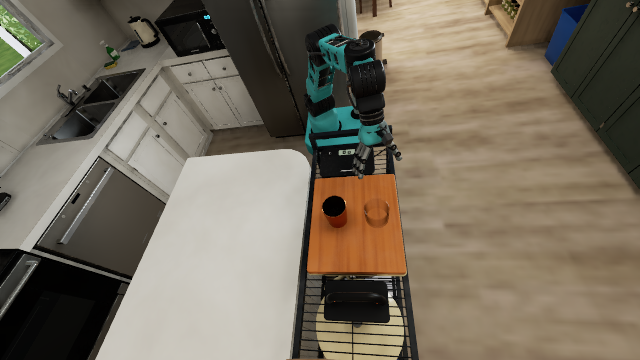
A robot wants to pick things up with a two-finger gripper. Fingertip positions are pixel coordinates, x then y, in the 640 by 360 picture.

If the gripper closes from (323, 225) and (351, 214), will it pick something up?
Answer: Yes

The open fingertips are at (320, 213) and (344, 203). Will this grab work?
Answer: No

